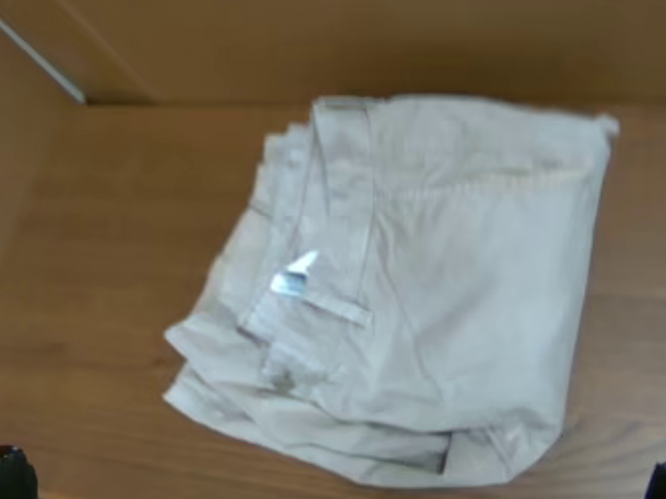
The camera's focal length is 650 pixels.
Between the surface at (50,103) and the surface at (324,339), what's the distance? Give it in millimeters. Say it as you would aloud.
Four hundred twenty-six millimetres.

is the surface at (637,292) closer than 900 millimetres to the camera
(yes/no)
Yes.

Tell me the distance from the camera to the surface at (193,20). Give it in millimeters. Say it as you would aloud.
Five hundred twenty-eight millimetres.

